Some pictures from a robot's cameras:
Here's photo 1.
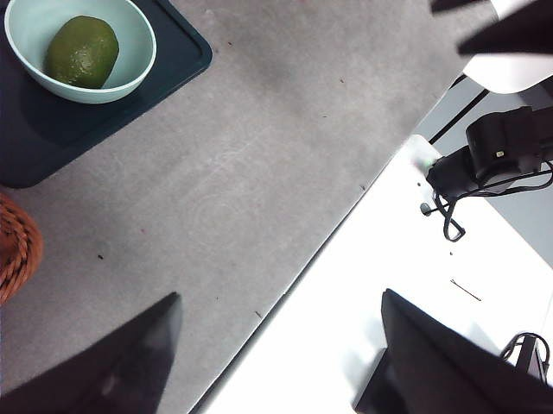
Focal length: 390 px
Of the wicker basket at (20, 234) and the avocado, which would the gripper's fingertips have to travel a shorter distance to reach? wicker basket
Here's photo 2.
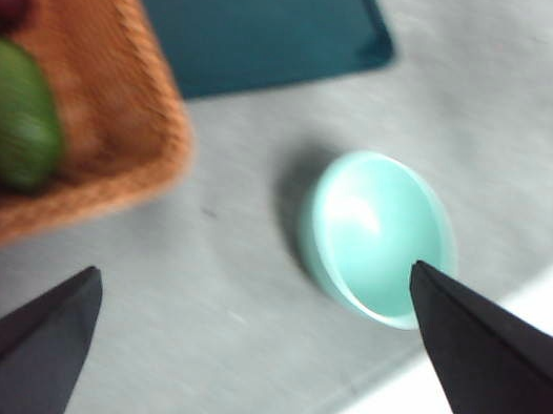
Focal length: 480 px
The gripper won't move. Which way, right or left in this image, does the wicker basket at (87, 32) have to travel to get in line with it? right
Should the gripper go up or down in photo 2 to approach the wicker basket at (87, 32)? up
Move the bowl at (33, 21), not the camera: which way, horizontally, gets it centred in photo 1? right
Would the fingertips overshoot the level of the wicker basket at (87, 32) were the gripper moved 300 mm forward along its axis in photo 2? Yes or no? Yes
